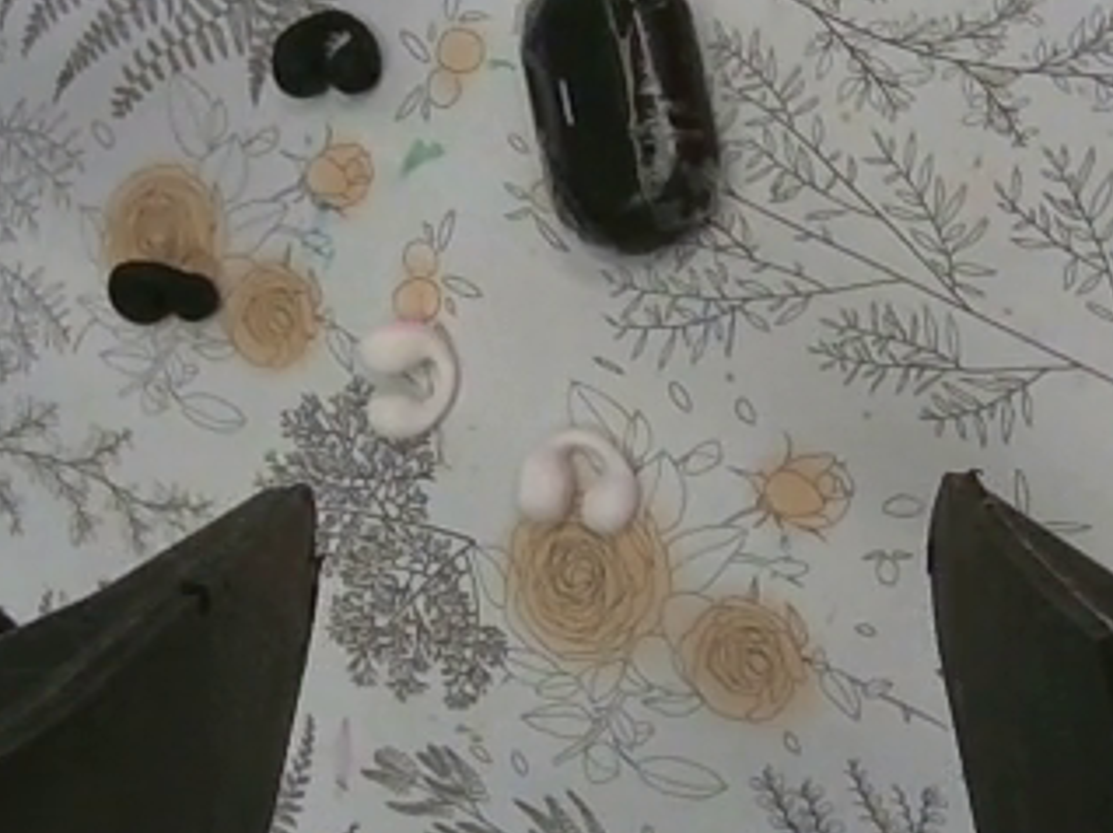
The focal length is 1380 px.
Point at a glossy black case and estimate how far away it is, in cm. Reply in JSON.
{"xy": [624, 99], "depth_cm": 28.9}
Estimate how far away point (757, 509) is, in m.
0.301
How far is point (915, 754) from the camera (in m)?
0.286
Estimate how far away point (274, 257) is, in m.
0.349
